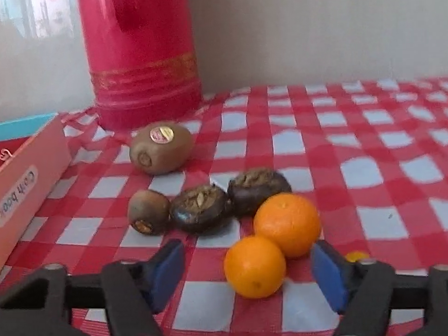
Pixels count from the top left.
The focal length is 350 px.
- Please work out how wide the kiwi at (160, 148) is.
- about 5.5 cm
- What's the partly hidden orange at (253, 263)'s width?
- about 3.0 cm
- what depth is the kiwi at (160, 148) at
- about 28.2 cm
